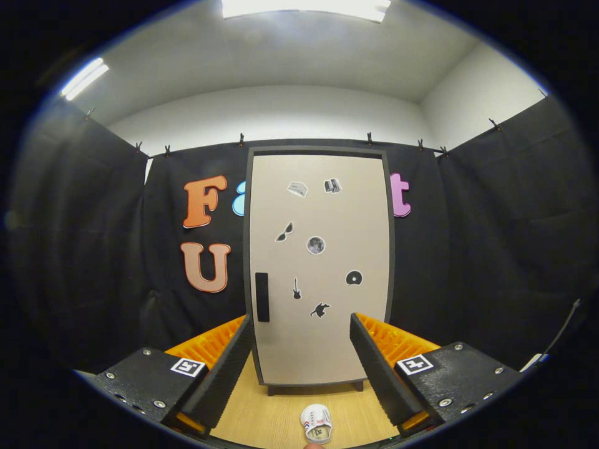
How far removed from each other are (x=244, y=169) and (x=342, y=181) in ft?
2.41

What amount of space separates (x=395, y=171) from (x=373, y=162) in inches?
27.81

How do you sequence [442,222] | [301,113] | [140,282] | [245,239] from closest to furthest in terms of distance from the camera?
1. [245,239]
2. [140,282]
3. [442,222]
4. [301,113]

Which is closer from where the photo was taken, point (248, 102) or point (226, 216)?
point (226, 216)

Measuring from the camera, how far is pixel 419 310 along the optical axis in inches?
36.81

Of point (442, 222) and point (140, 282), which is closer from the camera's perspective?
point (140, 282)

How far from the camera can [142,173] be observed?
3.273 ft

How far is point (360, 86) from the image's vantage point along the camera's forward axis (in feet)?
5.47

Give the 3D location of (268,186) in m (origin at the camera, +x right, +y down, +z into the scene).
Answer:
(-0.077, -0.108, 0.496)

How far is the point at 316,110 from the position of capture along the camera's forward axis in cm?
160.6

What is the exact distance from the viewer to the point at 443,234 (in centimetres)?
99.9

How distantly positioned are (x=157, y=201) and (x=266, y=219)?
37.69 inches

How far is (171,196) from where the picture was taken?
1.04m

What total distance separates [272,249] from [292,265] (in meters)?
0.07

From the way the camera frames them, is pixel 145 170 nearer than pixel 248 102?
Yes

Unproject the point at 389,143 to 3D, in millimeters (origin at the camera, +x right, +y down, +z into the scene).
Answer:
(567, -605, 1125)

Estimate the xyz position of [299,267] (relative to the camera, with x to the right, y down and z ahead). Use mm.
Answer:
(-1, 114, 468)

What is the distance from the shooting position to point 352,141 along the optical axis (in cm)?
112.3

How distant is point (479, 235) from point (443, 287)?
41.3 centimetres

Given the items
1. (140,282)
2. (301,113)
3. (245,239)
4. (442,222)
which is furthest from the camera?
(301,113)

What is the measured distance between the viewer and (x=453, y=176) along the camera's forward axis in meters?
1.00

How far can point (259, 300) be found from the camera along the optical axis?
0.44 meters

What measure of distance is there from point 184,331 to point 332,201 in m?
1.16
